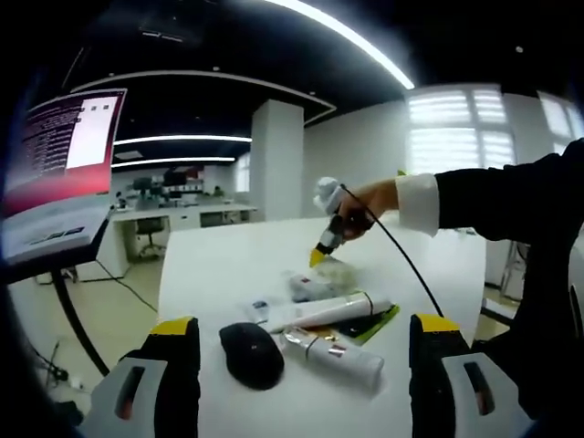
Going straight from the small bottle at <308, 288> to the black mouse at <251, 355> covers 0.18 m.
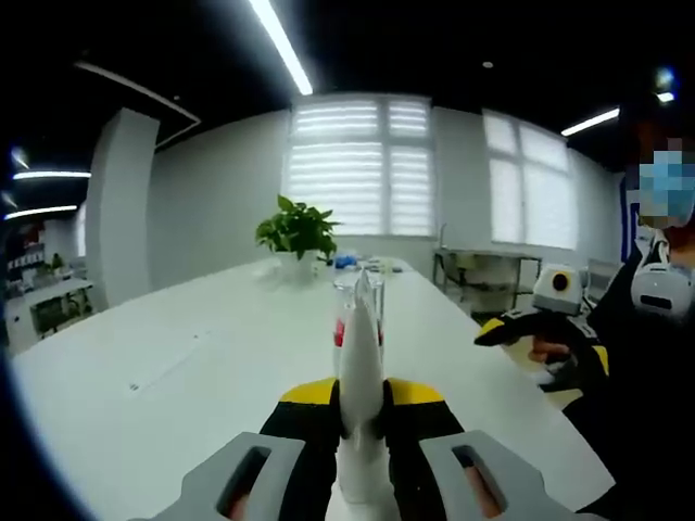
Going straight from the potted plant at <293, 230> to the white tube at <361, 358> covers 0.85 m.
